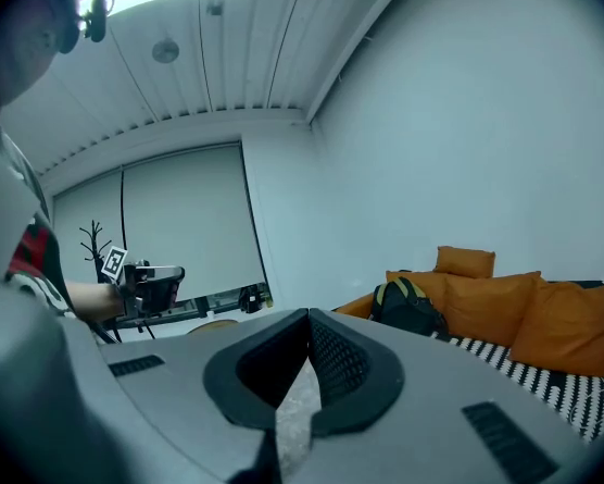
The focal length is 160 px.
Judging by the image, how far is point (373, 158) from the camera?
1231mm

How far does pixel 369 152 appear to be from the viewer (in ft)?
4.07

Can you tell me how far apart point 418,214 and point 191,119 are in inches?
94.72

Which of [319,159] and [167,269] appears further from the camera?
[319,159]

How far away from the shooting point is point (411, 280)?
3.233 ft

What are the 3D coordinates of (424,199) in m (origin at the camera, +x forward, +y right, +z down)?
(0.919, 0.820, -0.278)

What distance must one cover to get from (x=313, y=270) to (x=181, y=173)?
1.87 meters

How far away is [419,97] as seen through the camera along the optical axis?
676 millimetres

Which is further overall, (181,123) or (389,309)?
(181,123)

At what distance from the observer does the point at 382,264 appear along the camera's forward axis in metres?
1.41

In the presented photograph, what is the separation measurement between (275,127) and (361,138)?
3.634ft

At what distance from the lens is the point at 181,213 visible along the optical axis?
1.57m

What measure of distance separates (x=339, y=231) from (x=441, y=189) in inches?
48.64

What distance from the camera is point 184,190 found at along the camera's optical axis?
1572mm

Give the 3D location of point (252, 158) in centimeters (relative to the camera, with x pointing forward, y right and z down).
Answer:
(168.3, -56.4, -93.2)

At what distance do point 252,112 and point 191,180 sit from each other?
3.453ft

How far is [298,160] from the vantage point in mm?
1845

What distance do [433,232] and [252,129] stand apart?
2095mm

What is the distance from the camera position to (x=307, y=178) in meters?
1.88

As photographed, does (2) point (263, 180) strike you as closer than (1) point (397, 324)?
No

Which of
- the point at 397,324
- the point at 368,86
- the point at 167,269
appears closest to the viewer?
the point at 167,269

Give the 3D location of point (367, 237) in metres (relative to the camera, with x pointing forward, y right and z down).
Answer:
(1.527, 0.640, -0.039)

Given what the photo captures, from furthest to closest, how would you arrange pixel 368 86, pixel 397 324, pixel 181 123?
pixel 181 123 → pixel 368 86 → pixel 397 324
